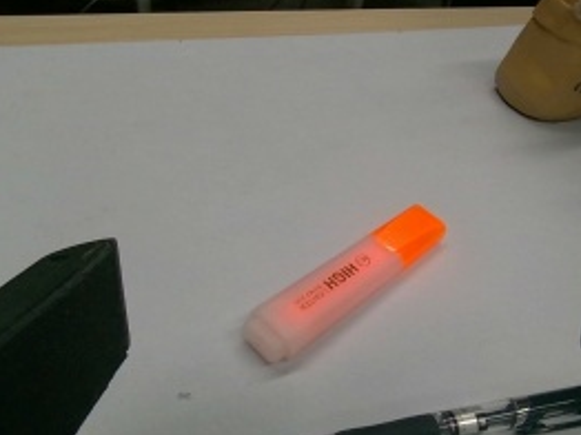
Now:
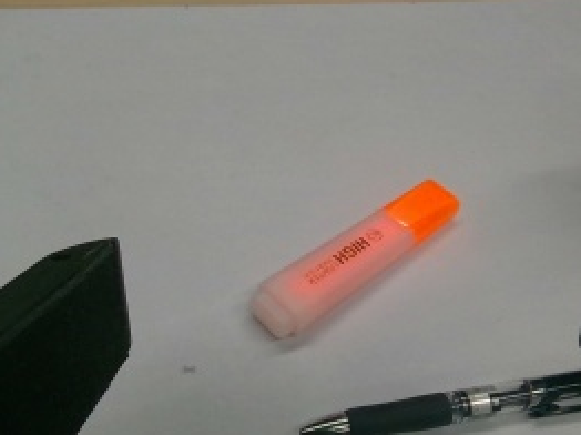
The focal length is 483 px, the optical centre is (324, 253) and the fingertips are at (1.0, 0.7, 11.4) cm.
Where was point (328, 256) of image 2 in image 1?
[319, 282]
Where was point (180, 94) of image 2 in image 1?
[175, 127]
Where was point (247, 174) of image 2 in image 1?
[239, 203]
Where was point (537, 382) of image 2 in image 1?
[523, 402]
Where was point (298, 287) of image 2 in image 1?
[289, 313]
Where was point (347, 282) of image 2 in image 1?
[337, 307]
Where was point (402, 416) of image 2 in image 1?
out of view
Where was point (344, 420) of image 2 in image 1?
out of view
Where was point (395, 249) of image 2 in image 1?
[384, 274]
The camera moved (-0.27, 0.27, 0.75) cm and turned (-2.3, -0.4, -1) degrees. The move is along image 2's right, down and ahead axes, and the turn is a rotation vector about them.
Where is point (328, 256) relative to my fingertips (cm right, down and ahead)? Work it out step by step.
Same point in image 1: (319, 282)
Lens distortion: small
Corrected for the turn = (319, 282) rotated by (2.3, 0.4, 1) degrees = (322, 263)
Disparity in y = 263 − 256 = 7 px, too small to triangulate
Depth by eye ≈ 20.1 cm
Right of the camera = (x − centre x) × depth ÷ focal length = (328 − 324) × 20.1 ÷ 483 = 0.2 cm
Down from the camera = (y − centre y) × depth ÷ focal length = (256 − 253) × 20.1 ÷ 483 = 0.1 cm
Offset = (right, down, depth) − fingertips = (0.2, 0.1, 20.1) − (1.0, 0.7, 11.4) = (-0.8, -0.6, 8.7) cm
If I closed now, would that point be between the fingertips? no
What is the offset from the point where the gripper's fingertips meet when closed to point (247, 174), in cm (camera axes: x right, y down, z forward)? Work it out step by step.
Same point in image 1: (239, 203)
Lens distortion: small
Corrected for the turn = (239, 203) rotated by (2.3, 0.4, 1) degrees = (243, 182)
Disparity in y = 182 − 174 = 8 px, too small to triangulate
Depth by eye ≈ 24.8 cm
Right of the camera = (x − centre x) × depth ÷ focal length = (247 − 324) × 24.8 ÷ 483 = -4.0 cm
Down from the camera = (y − centre y) × depth ÷ focal length = (174 − 253) × 24.8 ÷ 483 = -4.1 cm
Offset = (right, down, depth) − fingertips = (-4.0, -4.1, 24.8) − (1.0, 0.7, 11.4) = (-5.0, -4.8, 13.4) cm
If I closed now, would that point be between the fingertips? no
